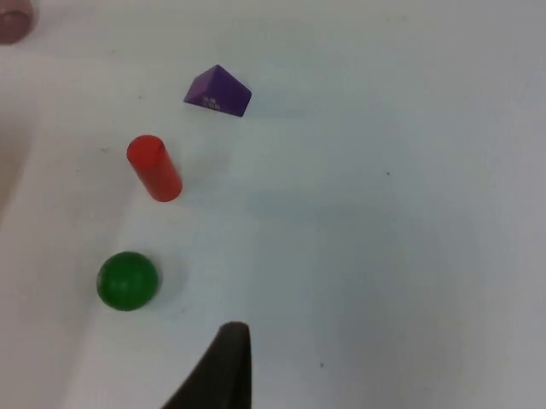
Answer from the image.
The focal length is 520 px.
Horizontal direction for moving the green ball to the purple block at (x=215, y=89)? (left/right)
right

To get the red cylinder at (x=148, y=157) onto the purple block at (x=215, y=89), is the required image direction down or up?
up

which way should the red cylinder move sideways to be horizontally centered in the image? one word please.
right

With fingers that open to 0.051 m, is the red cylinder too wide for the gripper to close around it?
no

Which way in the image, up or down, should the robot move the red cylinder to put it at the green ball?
down

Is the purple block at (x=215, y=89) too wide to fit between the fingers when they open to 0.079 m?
no

